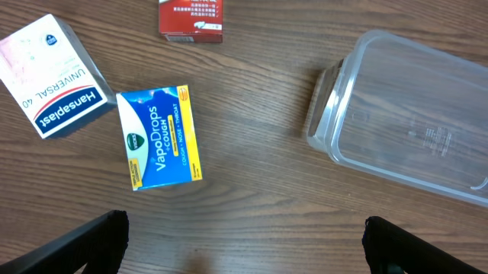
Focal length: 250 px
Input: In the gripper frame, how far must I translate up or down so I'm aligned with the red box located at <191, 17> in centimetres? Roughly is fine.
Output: 7 centimetres up.
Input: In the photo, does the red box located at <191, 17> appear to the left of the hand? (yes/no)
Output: Yes.
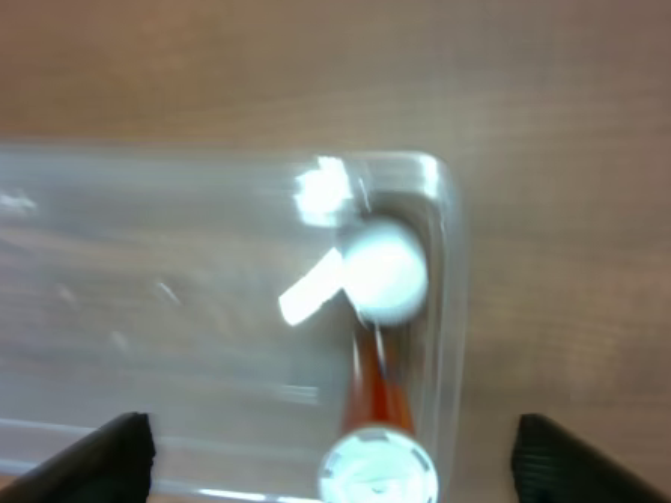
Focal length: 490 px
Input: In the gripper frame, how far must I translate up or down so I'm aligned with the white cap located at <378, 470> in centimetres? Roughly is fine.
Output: 5 centimetres down.
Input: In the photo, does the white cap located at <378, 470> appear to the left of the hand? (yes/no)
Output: No.
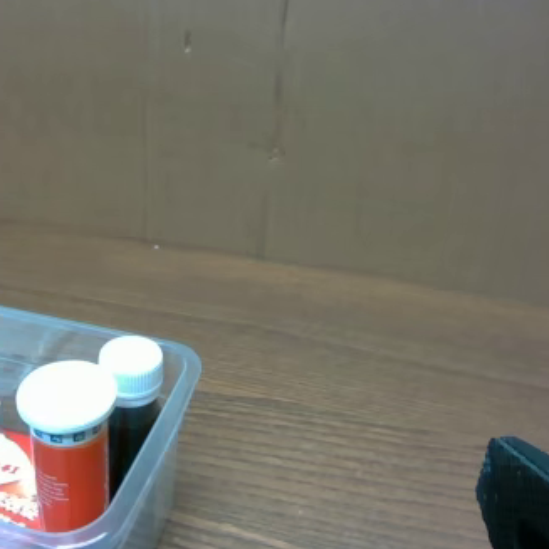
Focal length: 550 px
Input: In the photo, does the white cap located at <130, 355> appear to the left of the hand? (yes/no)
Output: Yes.
